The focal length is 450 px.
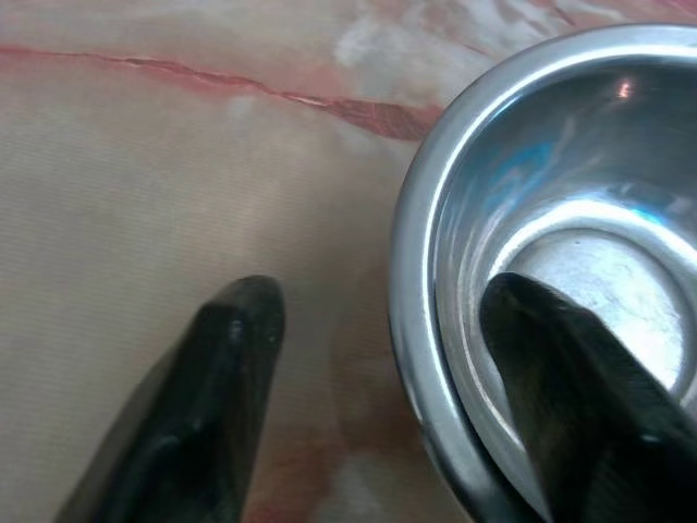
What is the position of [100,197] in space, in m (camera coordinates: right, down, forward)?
(-0.067, -0.017, 0.118)

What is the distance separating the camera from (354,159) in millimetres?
138

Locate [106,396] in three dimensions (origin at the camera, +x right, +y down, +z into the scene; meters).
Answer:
(-0.054, 0.029, 0.097)

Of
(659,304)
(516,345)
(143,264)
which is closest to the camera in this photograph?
(516,345)

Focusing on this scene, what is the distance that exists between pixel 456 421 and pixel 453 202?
5.3 cm

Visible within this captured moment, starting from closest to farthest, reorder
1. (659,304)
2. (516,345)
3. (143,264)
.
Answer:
(516,345), (143,264), (659,304)

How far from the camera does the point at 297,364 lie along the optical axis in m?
0.107

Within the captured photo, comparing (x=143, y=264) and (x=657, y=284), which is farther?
(x=657, y=284)

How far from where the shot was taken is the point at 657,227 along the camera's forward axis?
137 millimetres

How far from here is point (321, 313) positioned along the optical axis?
0.114m

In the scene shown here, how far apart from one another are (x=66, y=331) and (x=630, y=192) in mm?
157

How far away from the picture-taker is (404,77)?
0.160m

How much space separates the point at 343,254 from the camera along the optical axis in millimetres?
122

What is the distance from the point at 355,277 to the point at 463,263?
31mm

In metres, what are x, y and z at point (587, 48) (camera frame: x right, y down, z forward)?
(0.054, -0.049, 0.102)

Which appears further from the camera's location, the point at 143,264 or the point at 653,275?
the point at 653,275

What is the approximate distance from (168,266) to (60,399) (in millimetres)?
37

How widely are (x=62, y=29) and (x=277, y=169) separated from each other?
0.085 meters

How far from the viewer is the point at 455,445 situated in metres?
0.072

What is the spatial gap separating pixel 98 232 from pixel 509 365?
0.339 feet

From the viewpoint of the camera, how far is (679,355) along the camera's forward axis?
0.419ft

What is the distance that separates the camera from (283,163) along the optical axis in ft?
0.437

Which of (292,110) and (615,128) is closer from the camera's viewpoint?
(615,128)
